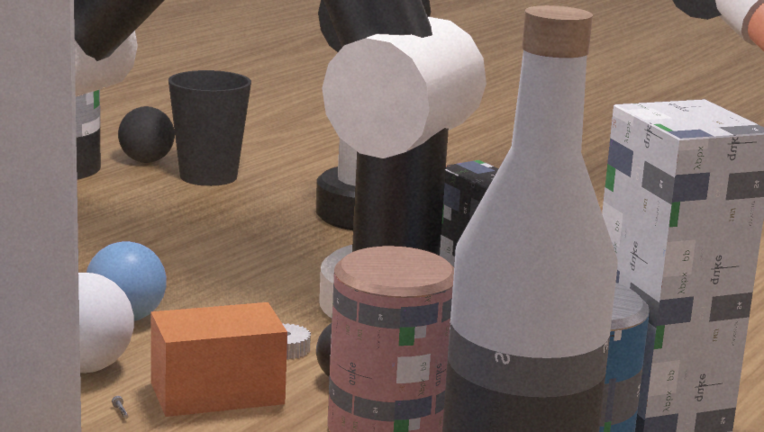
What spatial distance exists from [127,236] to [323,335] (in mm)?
307

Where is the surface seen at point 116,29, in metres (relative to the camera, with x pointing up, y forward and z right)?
(0.142, 1.134, -0.202)

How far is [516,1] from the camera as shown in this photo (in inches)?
88.06

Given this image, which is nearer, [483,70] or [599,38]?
[483,70]

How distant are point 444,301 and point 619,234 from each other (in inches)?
4.45

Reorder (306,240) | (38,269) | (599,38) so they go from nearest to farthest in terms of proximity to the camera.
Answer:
(38,269) → (306,240) → (599,38)

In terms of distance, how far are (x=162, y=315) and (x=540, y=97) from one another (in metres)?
0.37

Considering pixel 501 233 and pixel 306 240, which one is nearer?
pixel 501 233

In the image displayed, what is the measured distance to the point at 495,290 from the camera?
0.67m

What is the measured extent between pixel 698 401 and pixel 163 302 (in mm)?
408

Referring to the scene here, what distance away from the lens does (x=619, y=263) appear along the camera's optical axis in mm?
888

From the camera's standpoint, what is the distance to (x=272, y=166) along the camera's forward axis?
4.642 ft

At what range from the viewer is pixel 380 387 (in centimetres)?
87.1

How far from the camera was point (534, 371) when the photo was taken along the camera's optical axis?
67.9 centimetres

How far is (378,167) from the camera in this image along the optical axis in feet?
3.41

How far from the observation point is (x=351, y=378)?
0.88 m

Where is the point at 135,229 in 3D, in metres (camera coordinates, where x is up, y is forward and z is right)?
(-0.011, 1.235, -0.204)

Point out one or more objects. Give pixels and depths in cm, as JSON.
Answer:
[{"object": "block", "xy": [218, 358], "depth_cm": 92.3}, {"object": "cup", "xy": [209, 124], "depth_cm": 132.2}]
